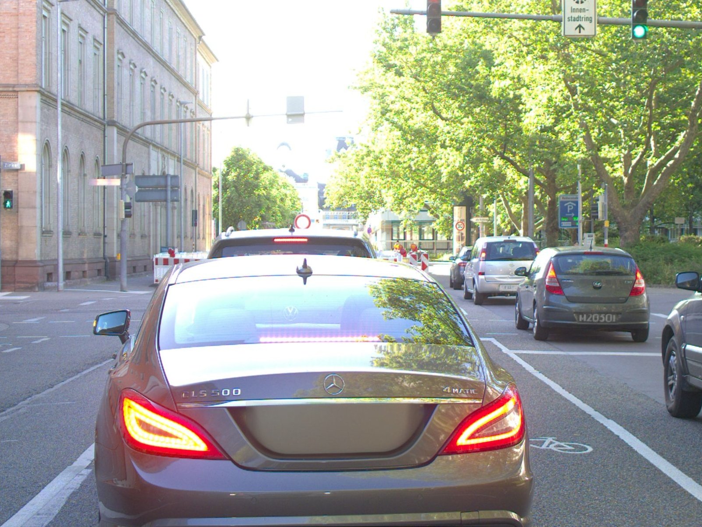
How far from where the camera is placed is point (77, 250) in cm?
4899

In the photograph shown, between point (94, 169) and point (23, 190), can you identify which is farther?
point (94, 169)

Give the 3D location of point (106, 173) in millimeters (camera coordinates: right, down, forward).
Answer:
(-8785, -3202, 54178)

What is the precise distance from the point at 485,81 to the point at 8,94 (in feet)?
86.3

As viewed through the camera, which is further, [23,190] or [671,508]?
[23,190]

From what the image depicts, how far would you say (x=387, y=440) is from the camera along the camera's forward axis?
5768 mm

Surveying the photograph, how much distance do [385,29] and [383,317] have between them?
6453 cm

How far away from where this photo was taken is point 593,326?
22.6 metres

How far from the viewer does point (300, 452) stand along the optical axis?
18.6ft

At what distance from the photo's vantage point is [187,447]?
570 cm

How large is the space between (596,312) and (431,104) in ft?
178

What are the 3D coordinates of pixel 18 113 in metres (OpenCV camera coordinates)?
(-9.80, -4.37, 44.39)

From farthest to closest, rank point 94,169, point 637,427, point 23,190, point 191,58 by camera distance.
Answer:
point 191,58 → point 94,169 → point 23,190 → point 637,427

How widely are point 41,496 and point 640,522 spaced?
3589 mm

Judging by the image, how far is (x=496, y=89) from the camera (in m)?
65.0

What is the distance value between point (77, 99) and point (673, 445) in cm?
3563

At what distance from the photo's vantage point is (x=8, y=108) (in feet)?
146

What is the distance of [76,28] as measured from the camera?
1910 inches

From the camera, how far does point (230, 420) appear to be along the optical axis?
568 centimetres

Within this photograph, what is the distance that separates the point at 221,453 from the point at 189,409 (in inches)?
8.1

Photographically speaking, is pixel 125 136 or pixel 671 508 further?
pixel 125 136

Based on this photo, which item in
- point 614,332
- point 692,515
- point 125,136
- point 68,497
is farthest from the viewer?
point 125,136

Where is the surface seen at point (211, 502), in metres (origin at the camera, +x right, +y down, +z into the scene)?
(-0.52, 0.89, 5.67)
